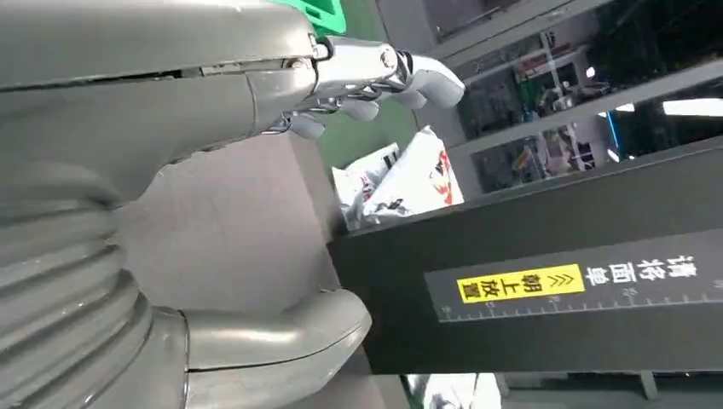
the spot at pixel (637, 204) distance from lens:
9 in
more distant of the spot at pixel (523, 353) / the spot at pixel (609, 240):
the spot at pixel (523, 353)
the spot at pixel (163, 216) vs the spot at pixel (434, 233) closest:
the spot at pixel (163, 216)
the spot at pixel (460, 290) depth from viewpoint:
12 in
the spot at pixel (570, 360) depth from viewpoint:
11 in
